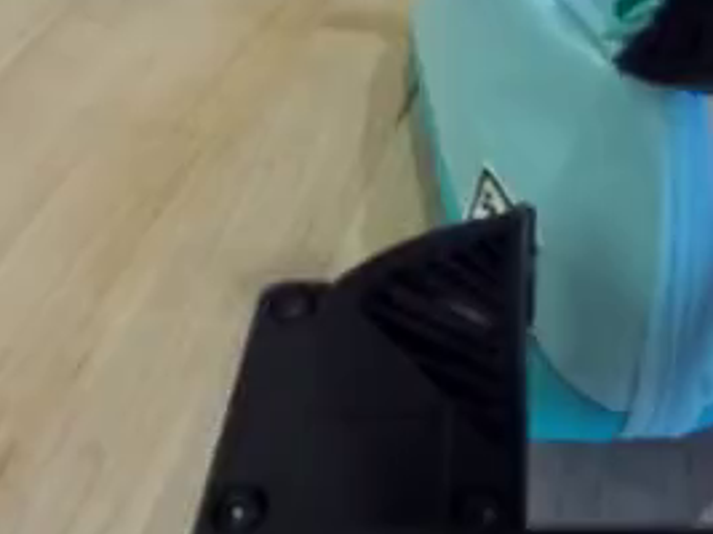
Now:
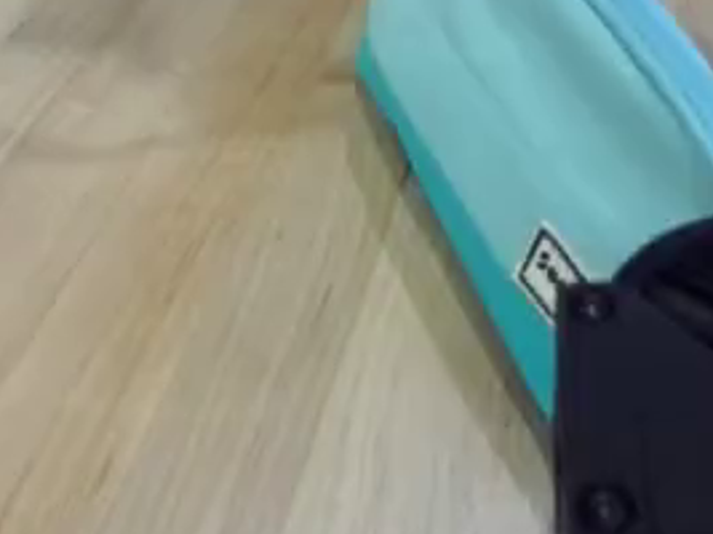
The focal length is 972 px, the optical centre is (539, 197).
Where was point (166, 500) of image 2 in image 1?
[139, 397]
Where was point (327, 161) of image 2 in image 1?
[323, 101]
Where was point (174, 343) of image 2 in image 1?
[160, 254]
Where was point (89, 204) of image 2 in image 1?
[87, 117]
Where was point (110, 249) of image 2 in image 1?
[104, 161]
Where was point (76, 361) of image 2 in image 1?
[61, 261]
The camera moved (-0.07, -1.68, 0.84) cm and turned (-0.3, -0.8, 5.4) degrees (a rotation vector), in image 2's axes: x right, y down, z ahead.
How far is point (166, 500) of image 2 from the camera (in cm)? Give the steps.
Match in image 1: (139, 397)
Lens distortion: small
Without the rotation = (139, 397) rotated by (0.3, 0.8, -5.4) degrees = (175, 426)
Parallax in y = 426 - 500 = -74 px
Pixels from centre = 426 - 197 = 229 px
Depth = (focal length · move down - pixels from centre · move ahead) / parallax = (972 · (-1.68) - 229 · 0.84) / (-74) = (-1632.96 - 192.36) / (-74) = -1825.32 / (-74) = 24.7 cm
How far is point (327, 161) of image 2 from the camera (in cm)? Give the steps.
Match in image 1: (323, 101)
Lens distortion: small
Without the rotation = (323, 101) rotated by (0.3, 0.8, -5.4) degrees = (329, 116)
Parallax in y = 116 - 161 = -45 px
Pixels from centre = 116 - 197 = -81 px
Depth = (focal length · move down - pixels from centre · move ahead) / parallax = (972 · (-1.68) - (-81) · 0.84) / (-45) = (-1632.96 - (-68.04)) / (-45) = -1564.92 / (-45) = 34.8 cm
